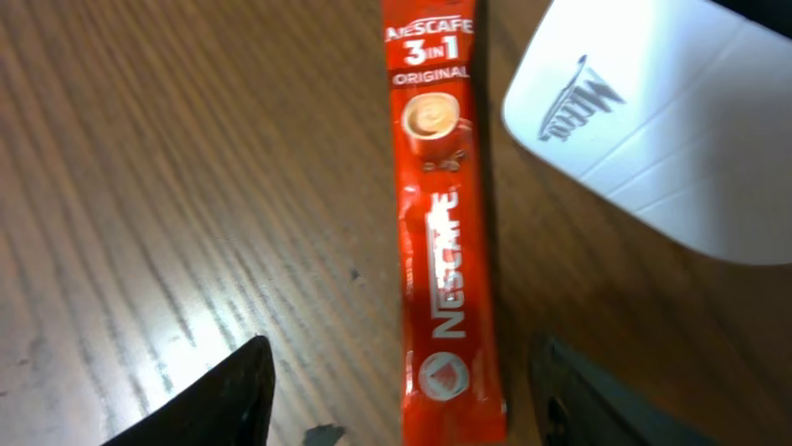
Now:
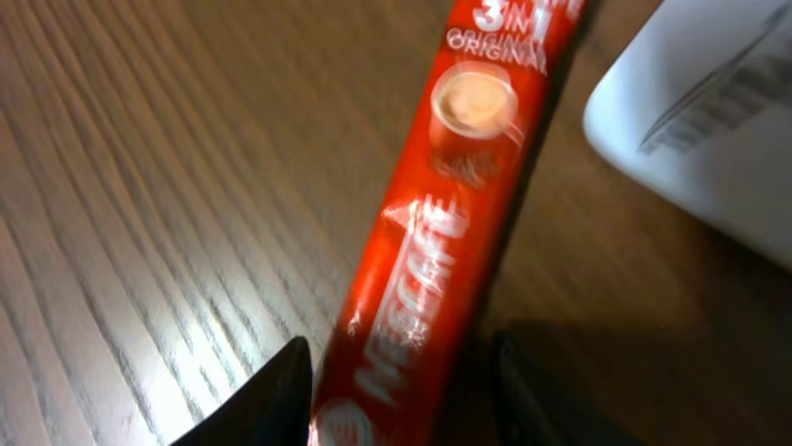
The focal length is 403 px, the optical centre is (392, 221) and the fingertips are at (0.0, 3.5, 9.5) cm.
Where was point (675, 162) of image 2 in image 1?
[562, 147]
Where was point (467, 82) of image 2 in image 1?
[419, 103]
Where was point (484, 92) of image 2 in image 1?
[433, 105]
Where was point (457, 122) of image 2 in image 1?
[424, 132]
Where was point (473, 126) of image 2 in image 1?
[436, 131]
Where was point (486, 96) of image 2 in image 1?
[436, 107]
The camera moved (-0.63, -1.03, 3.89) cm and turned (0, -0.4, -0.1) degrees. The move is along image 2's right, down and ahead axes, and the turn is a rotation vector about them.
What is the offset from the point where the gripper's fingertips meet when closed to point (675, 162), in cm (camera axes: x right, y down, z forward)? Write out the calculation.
In image 1: (562, 147)
Lens distortion: small
Corrected for the turn = (562, 147) rotated by (0, 0.4, 0.1) degrees = (565, 147)
Disparity in x = 565 - 675 = -110 px
Pixels from centre = 565 - 392 = 173 px
Depth = (focal length · move right - pixels from centre · move ahead) / disparity = (403 · (-0.63) - 173 · 3.89) / (-110) = (-253.89 - 672.97) / (-110) = -926.86 / (-110) = 8.4 cm
Right of the camera = (x - centre x) · depth / focal length = (675 - 392) · 8.4 / 403 = 5.9 cm
Down from the camera = (y - centre y) · depth / focal length = (162 - 221) · 8.4 / 403 = -1.2 cm
Offset = (right, down, depth) - fingertips = (5.9, -1.2, 8.4) - (0.0, 3.5, 9.5) = (5.9, -4.7, -1.1) cm
Between the fingers? no
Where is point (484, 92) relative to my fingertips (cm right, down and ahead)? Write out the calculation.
In image 1: (433, 105)
Lens distortion: small
Corrected for the turn = (433, 105) rotated by (0, 0.4, 0.1) degrees = (436, 105)
Disparity in x = 436 - 484 = -48 px
Pixels from centre = 436 - 392 = 44 px
Depth = (focal length · move right - pixels from centre · move ahead) / disparity = (403 · (-0.63) - 44 · 3.89) / (-48) = (-253.89 - 171.16) / (-48) = -425.05 / (-48) = 8.9 cm
Right of the camera = (x - centre x) · depth / focal length = (484 - 392) · 8.9 / 403 = 2.0 cm
Down from the camera = (y - centre y) · depth / focal length = (92 - 221) · 8.9 / 403 = -2.8 cm
Offset = (right, down, depth) - fingertips = (2.0, -2.8, 8.9) - (0.0, 3.5, 9.5) = (2.0, -6.3, -0.6) cm
Between the fingers? no
